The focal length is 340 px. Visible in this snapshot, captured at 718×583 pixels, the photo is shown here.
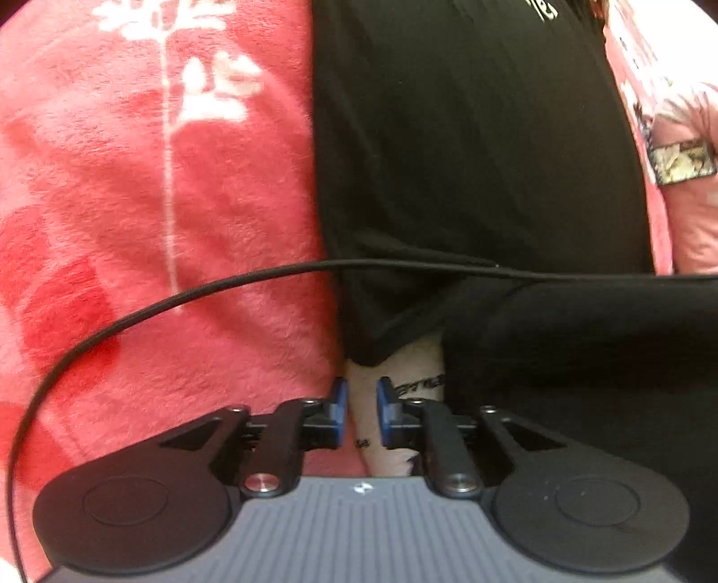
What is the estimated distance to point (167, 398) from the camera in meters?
0.114

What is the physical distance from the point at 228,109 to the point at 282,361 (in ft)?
0.370

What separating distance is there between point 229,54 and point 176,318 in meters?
0.117

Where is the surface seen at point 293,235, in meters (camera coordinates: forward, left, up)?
(0.137, 0.030, 0.029)

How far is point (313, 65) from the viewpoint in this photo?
0.132 metres

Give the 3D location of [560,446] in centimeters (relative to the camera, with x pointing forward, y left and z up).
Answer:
(6.9, -5.0, -3.6)

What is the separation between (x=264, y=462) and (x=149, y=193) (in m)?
0.101

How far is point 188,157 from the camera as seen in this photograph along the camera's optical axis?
107mm

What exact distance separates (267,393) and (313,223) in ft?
0.257

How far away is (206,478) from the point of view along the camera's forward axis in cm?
5.9

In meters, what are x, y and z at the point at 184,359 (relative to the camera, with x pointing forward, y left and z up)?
(0.119, 0.072, -0.022)

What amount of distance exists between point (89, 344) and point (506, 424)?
0.142 metres

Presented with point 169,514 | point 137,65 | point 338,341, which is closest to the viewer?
point 169,514

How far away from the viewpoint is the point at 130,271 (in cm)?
10.1

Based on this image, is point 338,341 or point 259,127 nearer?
point 259,127

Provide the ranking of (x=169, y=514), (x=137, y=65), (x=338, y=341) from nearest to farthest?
(x=169, y=514)
(x=137, y=65)
(x=338, y=341)

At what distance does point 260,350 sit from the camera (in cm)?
14.1

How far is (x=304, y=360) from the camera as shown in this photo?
155 millimetres

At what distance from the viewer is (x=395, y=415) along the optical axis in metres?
0.098

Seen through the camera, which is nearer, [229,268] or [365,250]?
[229,268]

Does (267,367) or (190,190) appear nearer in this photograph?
(190,190)

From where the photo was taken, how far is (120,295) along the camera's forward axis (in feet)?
0.324

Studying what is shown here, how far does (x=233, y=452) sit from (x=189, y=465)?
0.017 meters
